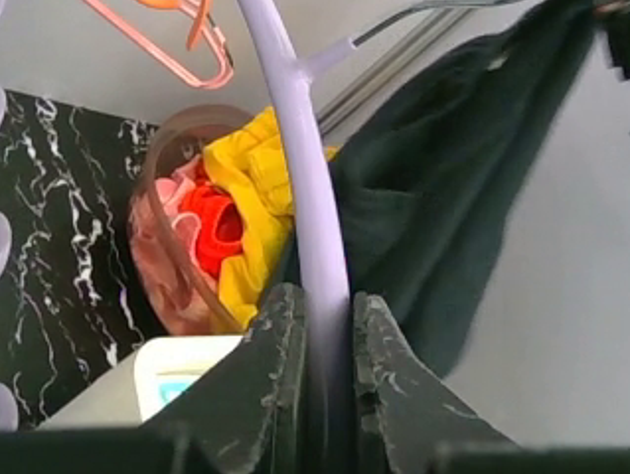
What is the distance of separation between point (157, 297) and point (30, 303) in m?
0.130

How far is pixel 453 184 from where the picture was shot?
71.6 centimetres

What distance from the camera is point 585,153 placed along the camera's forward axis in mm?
958

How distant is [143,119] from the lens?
1062mm

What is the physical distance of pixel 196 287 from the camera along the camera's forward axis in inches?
31.57

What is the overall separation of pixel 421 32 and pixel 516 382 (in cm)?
50.9

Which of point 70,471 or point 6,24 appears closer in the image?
point 70,471

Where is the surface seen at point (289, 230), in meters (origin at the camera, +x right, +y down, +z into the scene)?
(-0.029, -0.009, 0.892)

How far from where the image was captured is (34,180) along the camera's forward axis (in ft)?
2.811

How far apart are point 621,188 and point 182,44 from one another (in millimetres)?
570

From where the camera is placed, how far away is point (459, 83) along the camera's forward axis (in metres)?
0.744

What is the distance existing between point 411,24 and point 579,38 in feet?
1.454

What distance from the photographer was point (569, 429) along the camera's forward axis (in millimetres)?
944

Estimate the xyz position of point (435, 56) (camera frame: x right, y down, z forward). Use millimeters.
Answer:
(176, -264, 1105)

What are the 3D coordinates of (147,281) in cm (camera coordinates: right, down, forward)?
(-18.0, 4.7, 84.1)

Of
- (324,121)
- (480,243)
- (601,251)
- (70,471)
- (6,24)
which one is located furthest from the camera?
(324,121)

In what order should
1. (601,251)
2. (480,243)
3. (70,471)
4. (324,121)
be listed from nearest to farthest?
(70,471), (480,243), (601,251), (324,121)

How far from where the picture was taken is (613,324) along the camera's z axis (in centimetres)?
92.0

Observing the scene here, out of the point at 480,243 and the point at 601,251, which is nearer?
the point at 480,243

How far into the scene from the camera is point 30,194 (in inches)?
33.11

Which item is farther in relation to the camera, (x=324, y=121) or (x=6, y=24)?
(x=324, y=121)

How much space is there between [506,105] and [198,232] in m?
0.353

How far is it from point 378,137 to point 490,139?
0.401 ft
